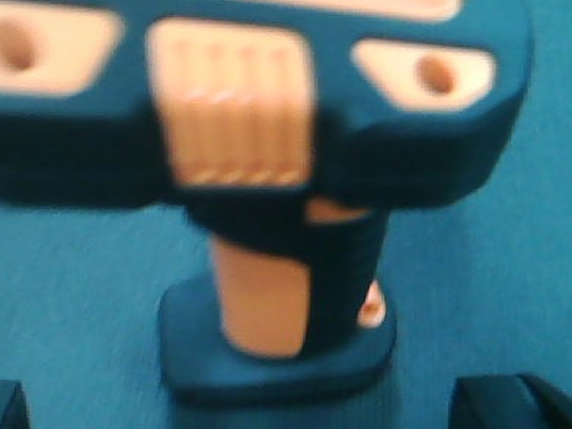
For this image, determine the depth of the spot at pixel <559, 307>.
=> 267 millimetres.
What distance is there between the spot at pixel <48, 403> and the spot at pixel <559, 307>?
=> 183 millimetres.
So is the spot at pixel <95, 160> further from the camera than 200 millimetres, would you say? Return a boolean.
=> False
